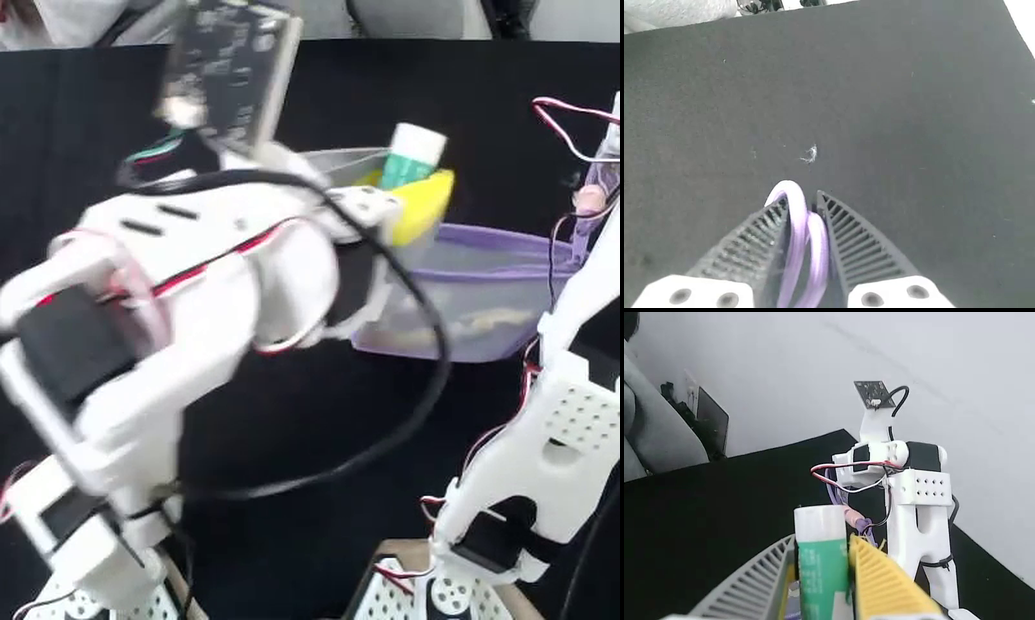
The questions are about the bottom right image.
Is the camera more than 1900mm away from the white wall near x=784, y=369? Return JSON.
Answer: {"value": false}
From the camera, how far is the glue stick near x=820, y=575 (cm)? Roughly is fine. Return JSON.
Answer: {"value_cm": 11}
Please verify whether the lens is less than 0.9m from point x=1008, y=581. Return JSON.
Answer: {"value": true}
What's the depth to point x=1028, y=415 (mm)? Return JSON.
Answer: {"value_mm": 476}
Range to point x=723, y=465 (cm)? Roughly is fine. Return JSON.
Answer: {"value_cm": 57}
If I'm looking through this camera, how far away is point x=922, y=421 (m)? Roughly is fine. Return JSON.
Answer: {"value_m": 0.61}
